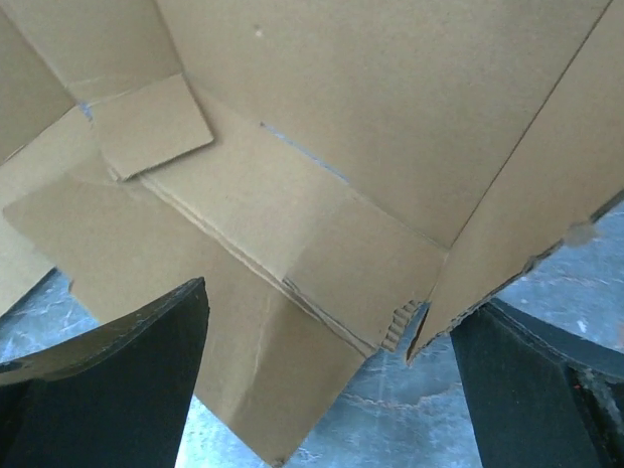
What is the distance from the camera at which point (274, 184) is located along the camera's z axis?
22.0cm

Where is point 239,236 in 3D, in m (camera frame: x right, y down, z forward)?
(-0.035, 0.001, 0.213)

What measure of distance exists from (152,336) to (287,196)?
12.5cm

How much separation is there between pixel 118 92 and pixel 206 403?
171 millimetres

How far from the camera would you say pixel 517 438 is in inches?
3.54

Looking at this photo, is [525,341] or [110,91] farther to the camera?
[110,91]

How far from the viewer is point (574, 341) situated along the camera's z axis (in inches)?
3.47

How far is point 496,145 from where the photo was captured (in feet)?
0.43

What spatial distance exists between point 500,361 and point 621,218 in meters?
0.15

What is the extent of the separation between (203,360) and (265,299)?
37 mm

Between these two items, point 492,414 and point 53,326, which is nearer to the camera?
point 492,414

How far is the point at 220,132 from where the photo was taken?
235 millimetres

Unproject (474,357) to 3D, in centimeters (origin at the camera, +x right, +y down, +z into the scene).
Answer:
(4.5, 3.4, 11.7)

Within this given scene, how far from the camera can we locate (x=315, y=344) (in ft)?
0.62

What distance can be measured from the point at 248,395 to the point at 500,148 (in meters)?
0.14

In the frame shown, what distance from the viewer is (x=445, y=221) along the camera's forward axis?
182 millimetres

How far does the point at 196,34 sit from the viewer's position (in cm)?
20.9

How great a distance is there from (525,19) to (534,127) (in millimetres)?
27

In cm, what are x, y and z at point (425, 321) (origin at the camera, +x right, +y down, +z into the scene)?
(4.7, 3.6, 17.7)

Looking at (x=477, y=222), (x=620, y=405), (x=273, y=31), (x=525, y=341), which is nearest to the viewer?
(x=620, y=405)

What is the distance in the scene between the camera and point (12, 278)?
0.732ft

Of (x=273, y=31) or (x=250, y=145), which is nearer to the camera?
(x=273, y=31)

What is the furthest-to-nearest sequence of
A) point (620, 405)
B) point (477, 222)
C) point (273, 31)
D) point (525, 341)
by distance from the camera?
point (273, 31) → point (477, 222) → point (525, 341) → point (620, 405)
